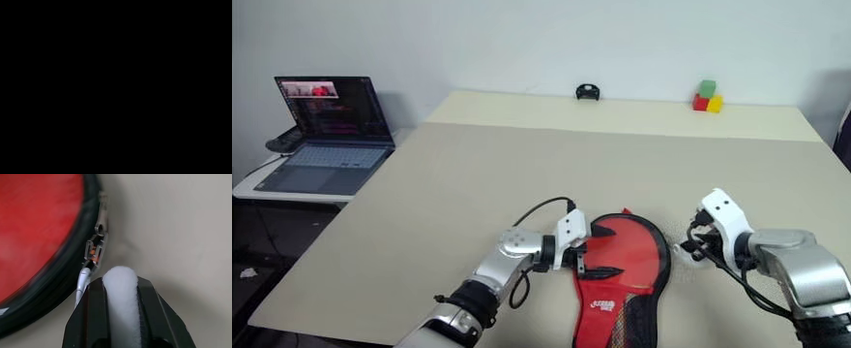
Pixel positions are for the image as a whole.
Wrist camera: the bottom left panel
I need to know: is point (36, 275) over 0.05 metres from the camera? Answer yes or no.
yes
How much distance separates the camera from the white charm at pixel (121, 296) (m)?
Depth: 0.074 metres.
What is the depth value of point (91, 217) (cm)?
The camera is 10.8 centimetres from point (91, 217).
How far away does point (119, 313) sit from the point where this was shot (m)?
It's roughly 0.071 metres from the lens.
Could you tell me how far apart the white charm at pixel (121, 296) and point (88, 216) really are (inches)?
Straight line: 2.1 inches.
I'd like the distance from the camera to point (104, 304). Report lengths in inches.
Close to 2.7 inches.
